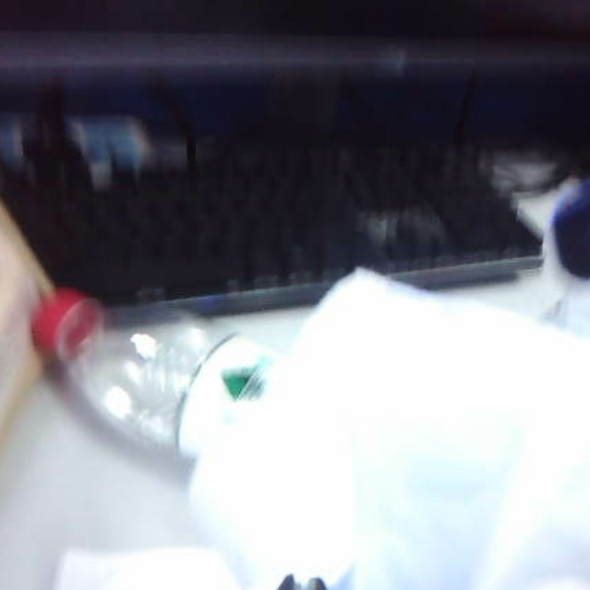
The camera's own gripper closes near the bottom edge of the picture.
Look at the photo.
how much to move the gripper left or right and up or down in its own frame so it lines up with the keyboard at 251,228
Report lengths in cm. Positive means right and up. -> -7.0, -6.4
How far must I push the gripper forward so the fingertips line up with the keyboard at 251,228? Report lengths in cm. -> 34.2
